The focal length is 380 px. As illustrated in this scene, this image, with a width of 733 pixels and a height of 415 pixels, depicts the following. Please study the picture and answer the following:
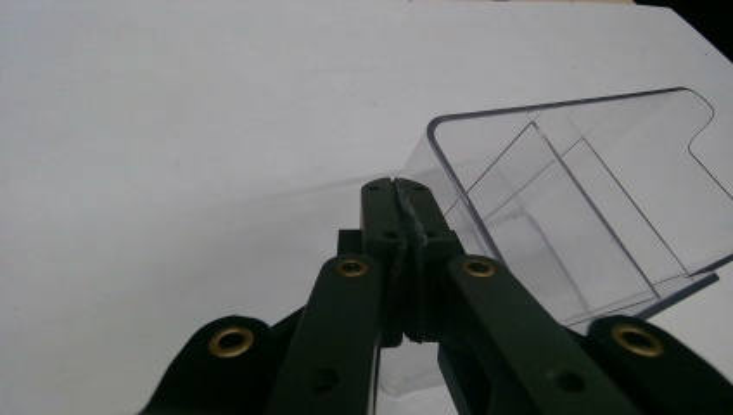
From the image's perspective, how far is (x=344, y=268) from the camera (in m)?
0.077

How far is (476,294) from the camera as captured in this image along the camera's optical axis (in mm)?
68

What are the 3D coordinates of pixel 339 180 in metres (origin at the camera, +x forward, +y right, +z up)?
(0.201, -0.014, 0.015)

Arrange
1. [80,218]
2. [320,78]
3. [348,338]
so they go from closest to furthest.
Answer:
[348,338], [80,218], [320,78]

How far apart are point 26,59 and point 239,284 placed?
158 mm

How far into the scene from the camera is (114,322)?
141 mm

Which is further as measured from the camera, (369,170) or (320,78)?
(320,78)

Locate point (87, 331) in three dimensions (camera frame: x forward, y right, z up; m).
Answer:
(0.137, -0.103, -0.045)

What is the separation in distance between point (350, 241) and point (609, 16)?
0.470m

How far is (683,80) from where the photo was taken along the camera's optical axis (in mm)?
381

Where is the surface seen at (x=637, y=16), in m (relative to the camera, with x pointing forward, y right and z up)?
(0.430, 0.313, 0.221)

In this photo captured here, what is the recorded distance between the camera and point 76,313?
0.455ft

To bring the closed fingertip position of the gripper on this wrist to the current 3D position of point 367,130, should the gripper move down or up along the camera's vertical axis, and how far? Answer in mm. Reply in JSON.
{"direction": "up", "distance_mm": 54}

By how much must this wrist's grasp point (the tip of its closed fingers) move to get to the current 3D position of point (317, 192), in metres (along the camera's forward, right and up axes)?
(0.080, -0.035, 0.015)

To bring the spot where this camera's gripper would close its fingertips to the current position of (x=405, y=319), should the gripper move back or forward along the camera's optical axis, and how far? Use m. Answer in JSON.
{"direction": "back", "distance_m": 0.025}

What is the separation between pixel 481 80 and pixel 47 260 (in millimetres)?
277

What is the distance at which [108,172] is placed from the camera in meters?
0.168

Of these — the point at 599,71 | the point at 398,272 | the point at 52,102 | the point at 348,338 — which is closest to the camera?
the point at 348,338

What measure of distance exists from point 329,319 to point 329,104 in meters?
0.184

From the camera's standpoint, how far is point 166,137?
18.5 centimetres

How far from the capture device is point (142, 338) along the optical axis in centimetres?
14.1

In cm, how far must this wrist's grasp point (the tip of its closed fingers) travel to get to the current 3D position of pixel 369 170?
10.1

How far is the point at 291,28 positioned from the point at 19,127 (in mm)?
159

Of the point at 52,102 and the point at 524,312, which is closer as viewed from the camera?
the point at 524,312

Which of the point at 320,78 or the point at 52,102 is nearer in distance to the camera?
the point at 52,102

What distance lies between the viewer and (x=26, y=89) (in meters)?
0.177

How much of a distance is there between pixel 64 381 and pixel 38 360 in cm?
1.2
